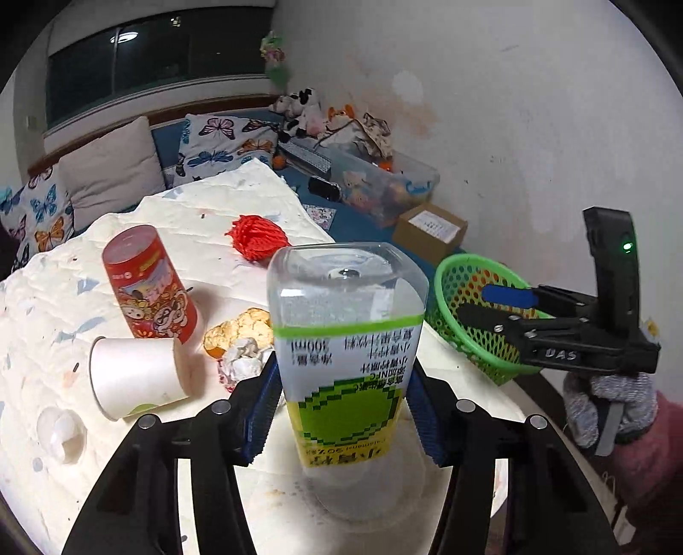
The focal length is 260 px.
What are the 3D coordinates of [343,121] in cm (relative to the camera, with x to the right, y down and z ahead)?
(1.7, -88.5, 116.8)

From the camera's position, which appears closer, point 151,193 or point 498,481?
point 498,481

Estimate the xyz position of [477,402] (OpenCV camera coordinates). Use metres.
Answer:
(0.141, 0.115, 0.226)

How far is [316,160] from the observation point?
1251 millimetres

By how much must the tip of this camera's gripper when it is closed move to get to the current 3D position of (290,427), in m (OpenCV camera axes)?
(-0.042, 0.079, 0.063)

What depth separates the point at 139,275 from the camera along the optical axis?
15.7cm

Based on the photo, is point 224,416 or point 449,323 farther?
point 449,323

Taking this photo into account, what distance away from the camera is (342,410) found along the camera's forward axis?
9.9 centimetres

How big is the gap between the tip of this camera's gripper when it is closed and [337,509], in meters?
0.132

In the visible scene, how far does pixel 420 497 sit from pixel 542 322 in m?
0.164

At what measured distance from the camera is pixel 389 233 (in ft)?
3.272

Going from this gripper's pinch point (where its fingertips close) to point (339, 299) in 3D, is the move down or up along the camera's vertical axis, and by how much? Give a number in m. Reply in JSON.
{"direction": "up", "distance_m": 0.032}

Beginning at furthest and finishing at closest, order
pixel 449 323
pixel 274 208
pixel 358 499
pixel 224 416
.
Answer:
pixel 274 208
pixel 449 323
pixel 358 499
pixel 224 416

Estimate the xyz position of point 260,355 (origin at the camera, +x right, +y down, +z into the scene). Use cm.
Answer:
(-5.8, 4.7, 18.0)

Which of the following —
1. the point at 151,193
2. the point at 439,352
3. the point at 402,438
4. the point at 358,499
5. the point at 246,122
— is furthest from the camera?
the point at 246,122

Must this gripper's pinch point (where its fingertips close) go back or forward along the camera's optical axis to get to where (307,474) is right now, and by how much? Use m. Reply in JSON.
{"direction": "forward", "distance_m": 0.036}

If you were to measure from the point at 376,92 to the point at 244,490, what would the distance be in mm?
1479

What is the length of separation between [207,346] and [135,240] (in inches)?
4.66

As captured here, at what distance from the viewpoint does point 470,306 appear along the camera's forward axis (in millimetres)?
183

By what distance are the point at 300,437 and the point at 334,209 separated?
1044 mm

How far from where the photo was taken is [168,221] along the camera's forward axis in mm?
380

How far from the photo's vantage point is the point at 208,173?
117.6cm

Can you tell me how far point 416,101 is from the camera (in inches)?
35.81

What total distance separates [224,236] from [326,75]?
1.518 m

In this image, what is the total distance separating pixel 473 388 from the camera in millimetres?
238

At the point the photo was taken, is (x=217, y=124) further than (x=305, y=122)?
No

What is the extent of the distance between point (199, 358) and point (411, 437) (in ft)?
0.686
